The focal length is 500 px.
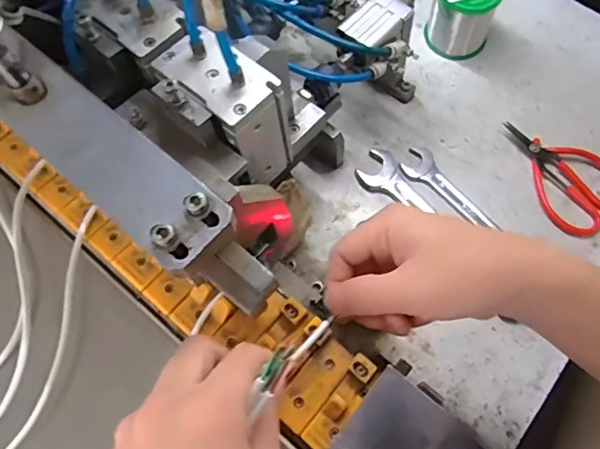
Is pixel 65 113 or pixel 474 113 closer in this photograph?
pixel 65 113

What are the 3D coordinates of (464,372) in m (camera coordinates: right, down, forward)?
(0.136, 0.121, 0.409)

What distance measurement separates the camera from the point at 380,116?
50.8 cm

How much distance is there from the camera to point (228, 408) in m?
0.217

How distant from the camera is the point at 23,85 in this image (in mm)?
270

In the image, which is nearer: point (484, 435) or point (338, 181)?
point (484, 435)

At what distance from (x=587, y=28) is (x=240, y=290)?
0.535m

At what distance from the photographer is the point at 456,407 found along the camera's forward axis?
0.399 meters

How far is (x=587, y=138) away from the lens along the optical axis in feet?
1.605

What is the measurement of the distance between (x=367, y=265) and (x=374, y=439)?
5.94 inches

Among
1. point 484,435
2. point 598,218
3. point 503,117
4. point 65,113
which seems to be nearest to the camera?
point 65,113

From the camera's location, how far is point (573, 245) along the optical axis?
0.437 metres

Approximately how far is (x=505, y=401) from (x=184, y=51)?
35.3 centimetres

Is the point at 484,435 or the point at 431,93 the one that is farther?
the point at 431,93

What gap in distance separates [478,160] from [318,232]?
0.577 ft

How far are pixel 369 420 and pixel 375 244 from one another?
163 millimetres

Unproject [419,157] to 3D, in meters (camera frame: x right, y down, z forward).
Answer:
(0.118, -0.066, 0.481)

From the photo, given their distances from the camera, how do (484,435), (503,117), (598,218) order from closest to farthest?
(484,435)
(598,218)
(503,117)

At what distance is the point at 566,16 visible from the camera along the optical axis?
558mm

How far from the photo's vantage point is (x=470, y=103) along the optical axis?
510 mm

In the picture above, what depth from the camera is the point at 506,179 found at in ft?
1.537

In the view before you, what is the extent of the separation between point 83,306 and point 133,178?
108 mm

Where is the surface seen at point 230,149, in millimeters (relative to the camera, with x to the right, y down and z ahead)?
(-42, -46, 313)
